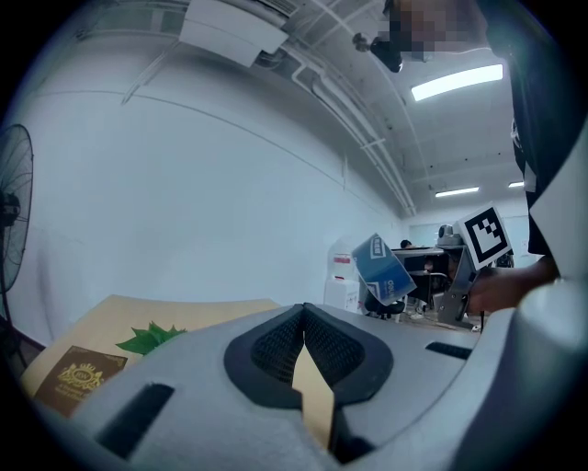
**Camera-to-pixel (349,190) range? Answer in meters. Number only.**
1.98

**how far away is pixel (329,260) from the camera in this shot
Answer in meters. Number only.**
1.57

**Does pixel (262,136) or pixel (416,234) sit farther from the camera?**
pixel (416,234)

